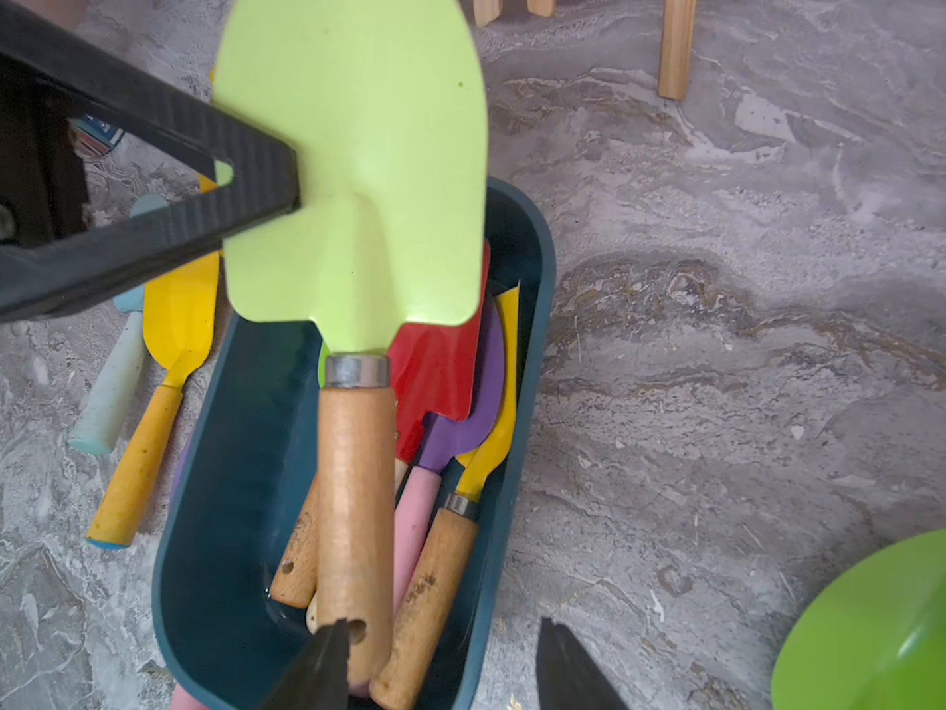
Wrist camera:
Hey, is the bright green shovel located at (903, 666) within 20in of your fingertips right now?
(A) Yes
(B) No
A
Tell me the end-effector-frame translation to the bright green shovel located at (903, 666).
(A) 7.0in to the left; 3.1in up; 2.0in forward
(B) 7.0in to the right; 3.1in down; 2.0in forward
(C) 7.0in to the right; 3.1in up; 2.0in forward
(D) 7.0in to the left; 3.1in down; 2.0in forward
B
